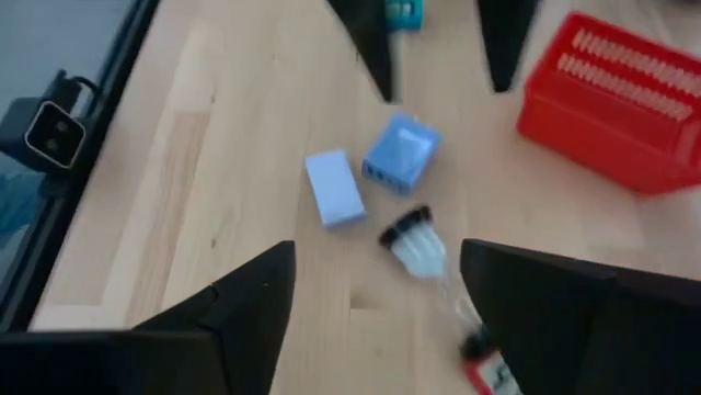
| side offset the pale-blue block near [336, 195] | left: 0.8in |
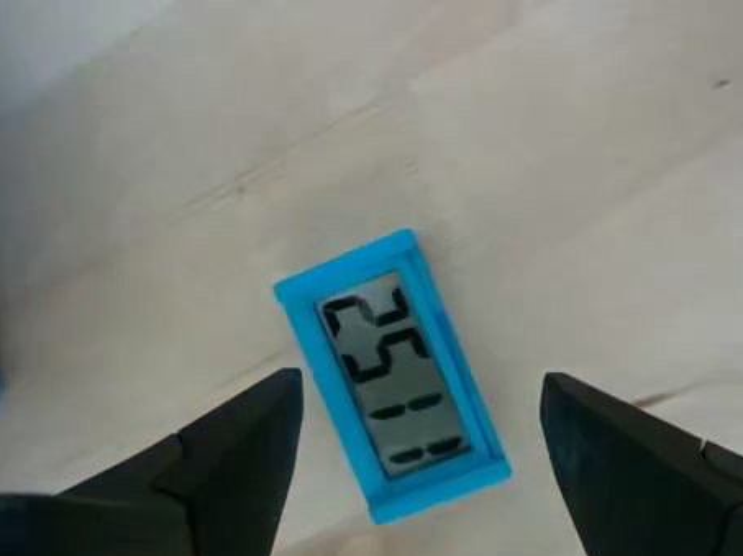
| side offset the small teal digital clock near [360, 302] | left: 0.5in |
